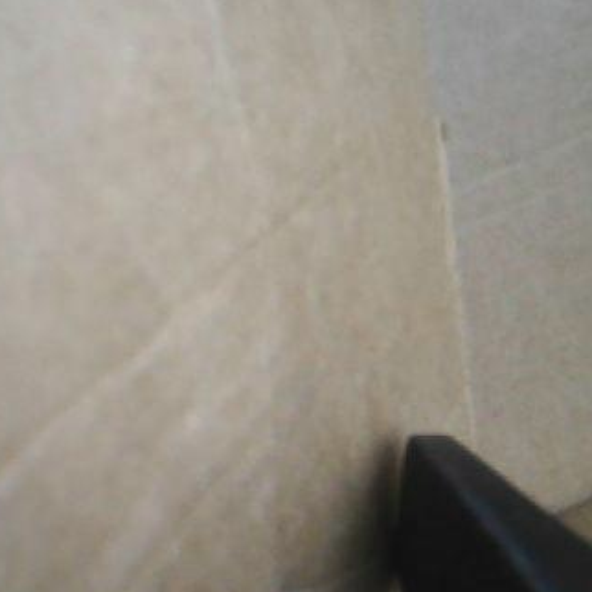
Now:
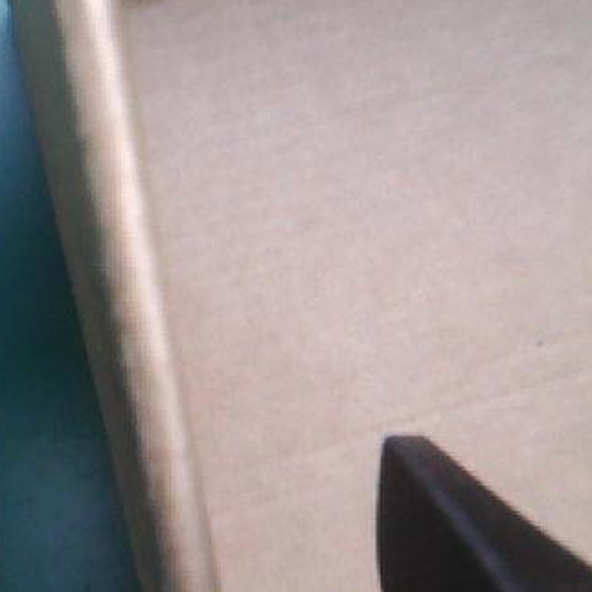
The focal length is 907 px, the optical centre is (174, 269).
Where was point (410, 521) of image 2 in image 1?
on the gripper
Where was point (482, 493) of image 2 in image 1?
on the gripper
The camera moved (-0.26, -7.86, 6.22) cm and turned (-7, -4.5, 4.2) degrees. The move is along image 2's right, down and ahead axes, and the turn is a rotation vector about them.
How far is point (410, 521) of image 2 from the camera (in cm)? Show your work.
Same point in image 1: it moves with the camera, so can't triangulate
Estimated depth: about 10.5 cm
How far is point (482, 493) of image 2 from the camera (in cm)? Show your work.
Same point in image 1: it moves with the camera, so can't triangulate
Estimated depth: about 9.9 cm
